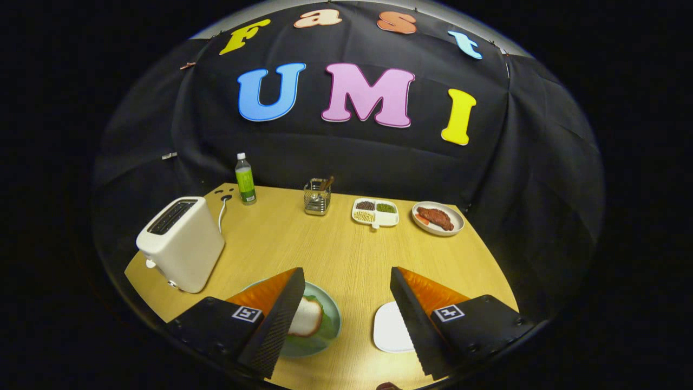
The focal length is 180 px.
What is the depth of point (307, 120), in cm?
61.7
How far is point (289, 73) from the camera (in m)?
0.499
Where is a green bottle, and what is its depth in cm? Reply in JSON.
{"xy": [244, 174], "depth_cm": 55.2}
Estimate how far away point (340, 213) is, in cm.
60.6
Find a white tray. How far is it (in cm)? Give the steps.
Location: (386, 218)
Edge pixels: (351, 210), (398, 217)
Size in the image = √((398 − 351)² + (217 − 210)²) = 48 px
Physical size ≈ 15.6 cm
Depth = focal length × physical size ÷ size in the image = 180 × 15.6 ÷ 48 = 58.5 cm
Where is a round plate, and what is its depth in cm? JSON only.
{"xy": [431, 228], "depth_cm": 49.6}
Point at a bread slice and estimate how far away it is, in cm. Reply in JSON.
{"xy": [306, 321], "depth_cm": 22.5}
